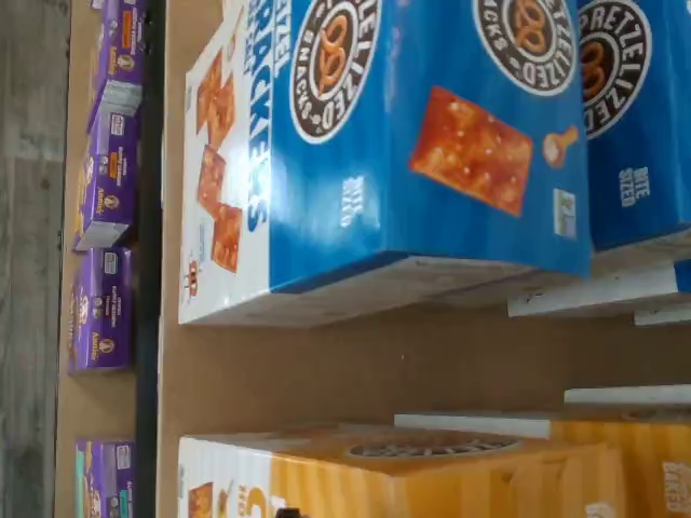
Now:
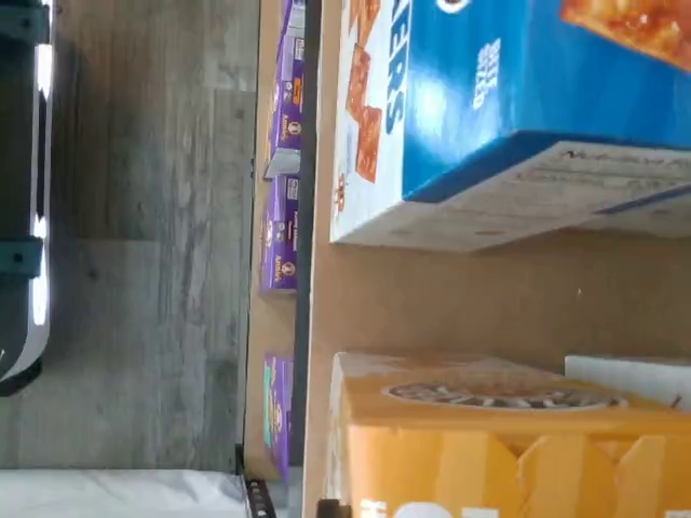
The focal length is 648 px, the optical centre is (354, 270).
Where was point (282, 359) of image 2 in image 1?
[100, 443]
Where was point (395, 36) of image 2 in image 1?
[254, 149]
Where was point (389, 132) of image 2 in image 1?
[251, 230]
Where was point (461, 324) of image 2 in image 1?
[305, 394]
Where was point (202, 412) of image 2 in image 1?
[1, 510]
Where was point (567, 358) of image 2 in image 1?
[397, 416]
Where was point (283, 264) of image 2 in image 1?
[100, 342]
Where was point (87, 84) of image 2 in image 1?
out of view
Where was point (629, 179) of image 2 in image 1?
[454, 276]
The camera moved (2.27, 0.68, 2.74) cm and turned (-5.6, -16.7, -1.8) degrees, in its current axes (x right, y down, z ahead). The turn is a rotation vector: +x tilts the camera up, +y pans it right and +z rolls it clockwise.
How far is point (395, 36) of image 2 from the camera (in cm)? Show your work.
Match in image 1: (254, 149)
Lens distortion: small
Without the rotation = (254, 149) rotated by (5.6, 16.7, 1.8) degrees = (449, 82)
Disparity in x = 449 - 395 = 54 px
Pixels from centre = 449 - 354 = 95 px
Depth = (focal length * move right - pixels from centre * move ahead) / disparity = (648 * 2.27 - 95 * 2.74) / 54 = (1470.96 - 260.3) / 54 = 1210.66 / 54 = 22.4 cm
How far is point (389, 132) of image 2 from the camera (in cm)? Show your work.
Match in image 1: (251, 230)
Lens distortion: small
Without the rotation = (251, 230) rotated by (5.6, 16.7, 1.8) degrees = (444, 165)
Disparity in x = 444 - 389 = 55 px
Pixels from centre = 444 - 354 = 90 px
Depth = (focal length * move right - pixels from centre * move ahead) / disparity = (648 * 2.27 - 90 * 2.74) / 55 = (1470.96 - 246.6) / 55 = 1224.36 / 55 = 22.3 cm
